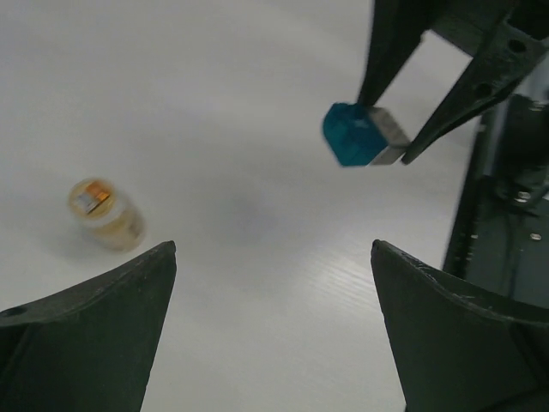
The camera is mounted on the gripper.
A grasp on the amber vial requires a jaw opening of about 44 mm.
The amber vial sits 276 mm from the camera.
